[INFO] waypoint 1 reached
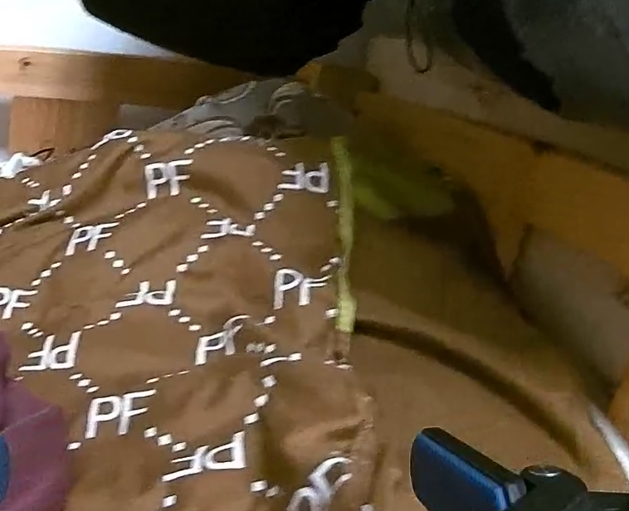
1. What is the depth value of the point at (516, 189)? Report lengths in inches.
17 inches
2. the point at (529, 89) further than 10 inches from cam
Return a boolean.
True
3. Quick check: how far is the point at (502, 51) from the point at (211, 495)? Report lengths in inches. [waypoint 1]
11 inches
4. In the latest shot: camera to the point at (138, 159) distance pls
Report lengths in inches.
17 inches
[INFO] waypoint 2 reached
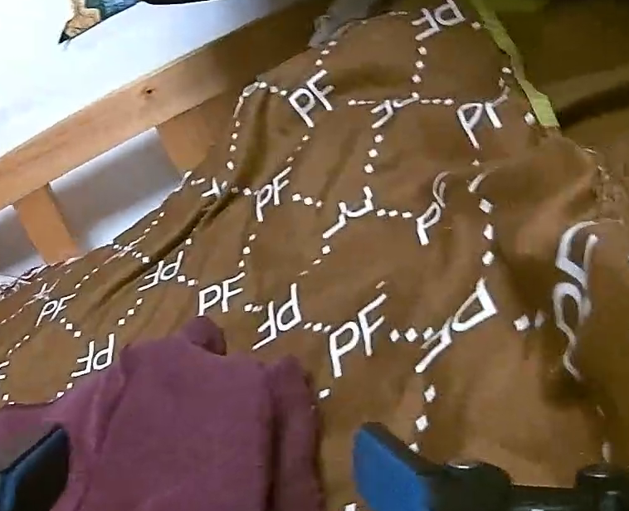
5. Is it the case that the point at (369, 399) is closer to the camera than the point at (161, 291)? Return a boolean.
True
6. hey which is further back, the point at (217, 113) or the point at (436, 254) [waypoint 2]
The point at (217, 113)
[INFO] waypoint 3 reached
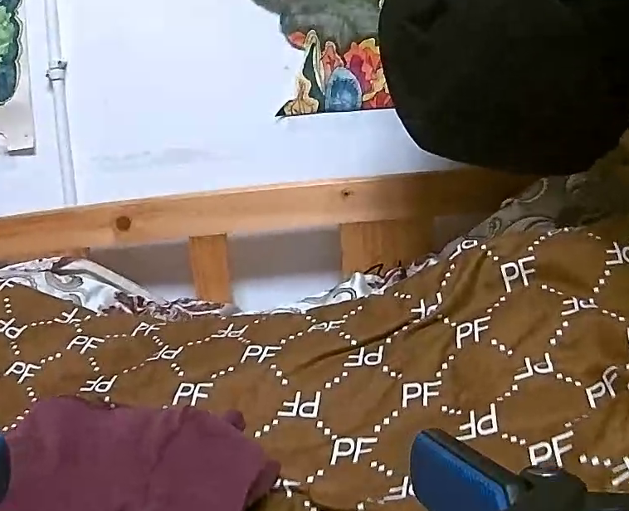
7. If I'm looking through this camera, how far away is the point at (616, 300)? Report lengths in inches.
19 inches
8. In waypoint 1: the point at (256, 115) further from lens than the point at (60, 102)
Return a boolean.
False
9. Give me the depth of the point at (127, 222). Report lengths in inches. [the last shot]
31 inches
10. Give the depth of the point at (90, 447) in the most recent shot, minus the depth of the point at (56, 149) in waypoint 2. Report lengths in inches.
-7 inches
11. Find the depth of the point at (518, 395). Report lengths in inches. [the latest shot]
18 inches
